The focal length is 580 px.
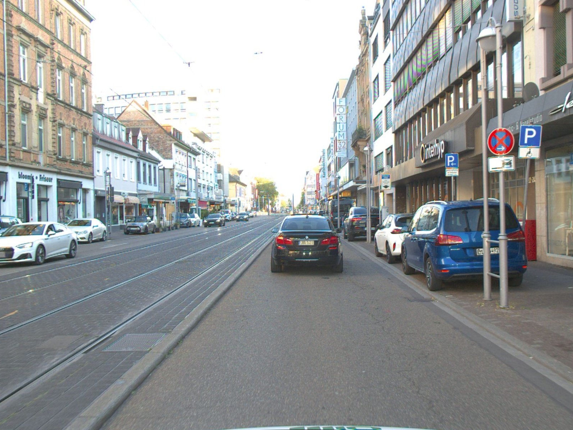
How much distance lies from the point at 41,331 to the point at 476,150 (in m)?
13.4

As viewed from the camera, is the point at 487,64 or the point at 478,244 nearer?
the point at 487,64

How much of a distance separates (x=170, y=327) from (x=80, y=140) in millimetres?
39531

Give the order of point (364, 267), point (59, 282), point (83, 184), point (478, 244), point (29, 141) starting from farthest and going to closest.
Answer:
point (83, 184) > point (29, 141) > point (364, 267) > point (59, 282) > point (478, 244)

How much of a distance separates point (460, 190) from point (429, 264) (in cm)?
1366

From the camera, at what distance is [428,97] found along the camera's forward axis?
93.9 feet

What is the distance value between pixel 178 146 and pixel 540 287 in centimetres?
7205

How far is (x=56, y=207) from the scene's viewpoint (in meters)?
38.9

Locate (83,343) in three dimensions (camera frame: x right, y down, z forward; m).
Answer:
(-2.35, 1.42, 6.79)

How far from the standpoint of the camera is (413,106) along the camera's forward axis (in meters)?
32.6

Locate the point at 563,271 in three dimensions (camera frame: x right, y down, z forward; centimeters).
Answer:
(634, 124, 1304)

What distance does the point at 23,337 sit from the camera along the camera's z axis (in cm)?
725

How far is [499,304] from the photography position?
9347mm

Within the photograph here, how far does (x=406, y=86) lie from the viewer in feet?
119

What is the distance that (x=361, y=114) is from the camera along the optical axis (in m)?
60.1

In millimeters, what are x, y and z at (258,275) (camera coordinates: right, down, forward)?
(-687, 1429, 14344)

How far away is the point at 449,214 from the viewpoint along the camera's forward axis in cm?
1109

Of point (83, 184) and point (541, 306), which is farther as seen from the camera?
point (83, 184)

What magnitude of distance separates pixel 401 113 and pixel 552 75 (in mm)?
21267

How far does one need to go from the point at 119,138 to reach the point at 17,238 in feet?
124

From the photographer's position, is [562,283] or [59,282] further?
[59,282]

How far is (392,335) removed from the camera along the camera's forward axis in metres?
7.45

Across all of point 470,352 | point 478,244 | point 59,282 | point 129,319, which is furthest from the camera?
point 59,282
